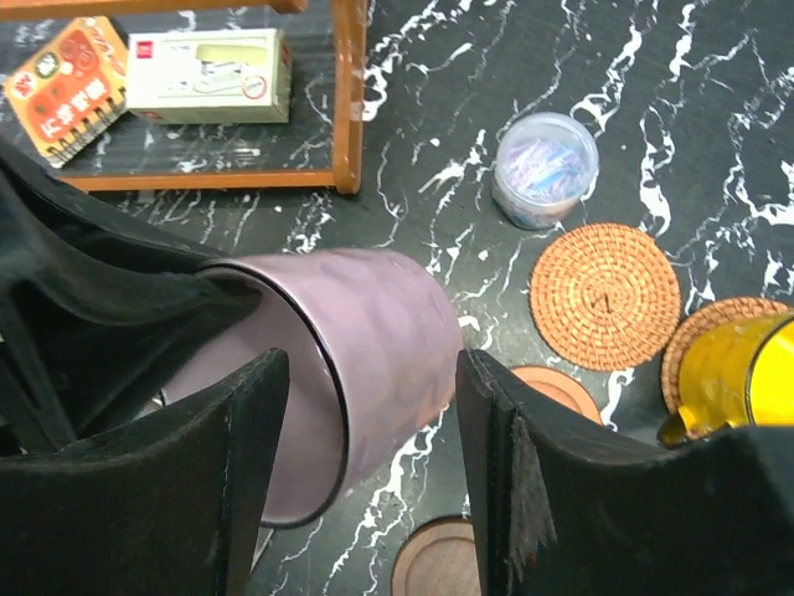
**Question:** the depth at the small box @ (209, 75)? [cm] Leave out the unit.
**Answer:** 33.4

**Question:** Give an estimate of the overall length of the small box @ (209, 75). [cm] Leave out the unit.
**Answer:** 11.6

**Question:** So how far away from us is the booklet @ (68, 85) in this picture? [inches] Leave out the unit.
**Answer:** 14.7

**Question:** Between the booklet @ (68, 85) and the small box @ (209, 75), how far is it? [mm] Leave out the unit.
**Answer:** 132

